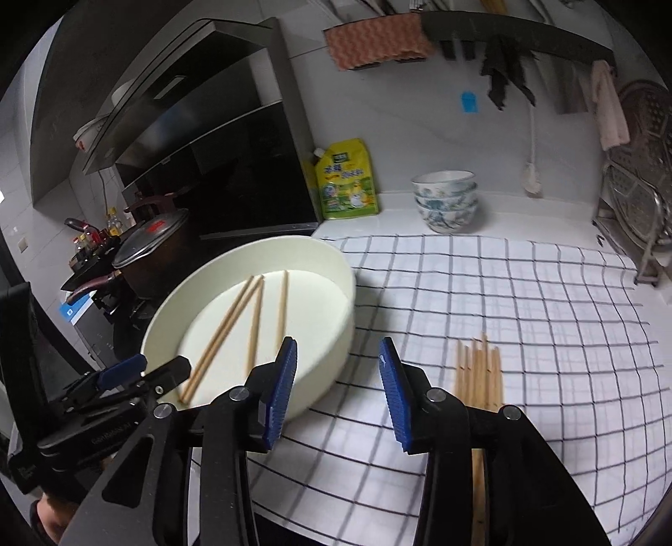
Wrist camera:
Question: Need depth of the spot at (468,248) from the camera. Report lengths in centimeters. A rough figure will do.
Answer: 37

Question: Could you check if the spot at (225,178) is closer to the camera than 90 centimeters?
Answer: Yes

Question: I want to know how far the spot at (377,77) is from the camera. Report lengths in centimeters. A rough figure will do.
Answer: 38

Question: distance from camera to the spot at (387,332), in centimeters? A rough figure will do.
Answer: 30

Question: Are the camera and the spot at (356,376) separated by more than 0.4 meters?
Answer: No

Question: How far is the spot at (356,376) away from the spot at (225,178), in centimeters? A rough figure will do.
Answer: 57

